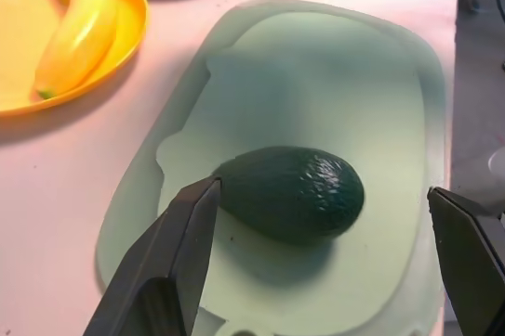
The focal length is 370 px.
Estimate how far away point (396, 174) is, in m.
0.28
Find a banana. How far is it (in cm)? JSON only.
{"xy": [83, 38], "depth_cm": 29.2}
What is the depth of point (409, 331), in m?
0.22
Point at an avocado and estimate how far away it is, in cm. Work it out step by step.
Location: (299, 196)
Endpoints: (289, 147), (289, 243)
Size in pixels = 243 - 147 = 96 px
True size ≈ 5.3 cm
Distance from the camera = focal length * true size / size in pixels = 370 * 5.3 / 96 = 20.4 cm
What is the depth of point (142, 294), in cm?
7.6
